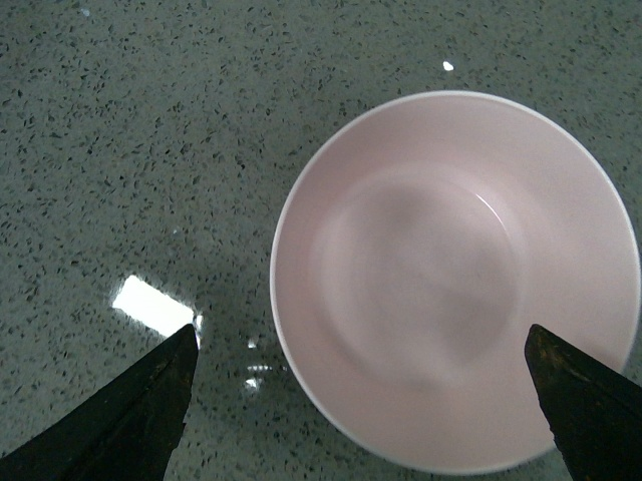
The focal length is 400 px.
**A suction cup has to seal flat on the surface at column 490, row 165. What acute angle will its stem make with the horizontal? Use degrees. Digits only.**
20

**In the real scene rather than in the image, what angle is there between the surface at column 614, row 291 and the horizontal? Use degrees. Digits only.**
68

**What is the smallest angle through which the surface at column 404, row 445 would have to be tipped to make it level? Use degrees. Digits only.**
68

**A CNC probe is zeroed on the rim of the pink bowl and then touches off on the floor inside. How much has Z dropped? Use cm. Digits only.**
4

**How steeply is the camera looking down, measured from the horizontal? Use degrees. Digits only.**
83

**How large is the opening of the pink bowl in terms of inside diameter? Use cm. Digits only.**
11

